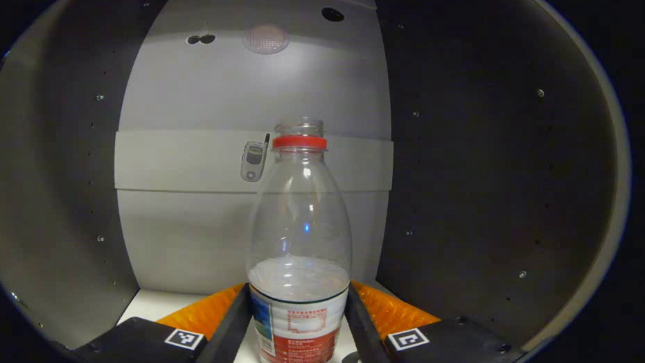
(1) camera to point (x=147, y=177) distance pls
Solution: 18.9cm.
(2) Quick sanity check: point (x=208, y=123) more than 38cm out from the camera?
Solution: No.
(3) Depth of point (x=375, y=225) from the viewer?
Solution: 31.4cm.
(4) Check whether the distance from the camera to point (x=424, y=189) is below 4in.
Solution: No.
